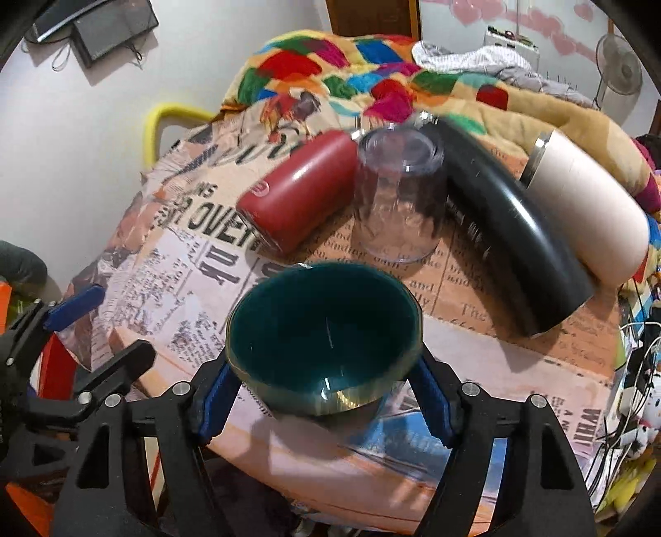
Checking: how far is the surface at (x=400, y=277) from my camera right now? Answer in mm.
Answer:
Around 186 millimetres.
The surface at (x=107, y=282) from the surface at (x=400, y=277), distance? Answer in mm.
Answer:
It's about 430 millimetres.
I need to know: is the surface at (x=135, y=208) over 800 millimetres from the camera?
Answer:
no
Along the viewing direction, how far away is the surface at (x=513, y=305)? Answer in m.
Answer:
The surface at (x=513, y=305) sits about 0.135 metres away.
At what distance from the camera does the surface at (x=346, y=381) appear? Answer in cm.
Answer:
12.9 centimetres from the camera.
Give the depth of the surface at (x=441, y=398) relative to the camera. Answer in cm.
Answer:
It's roughly 7.0 centimetres from the lens.
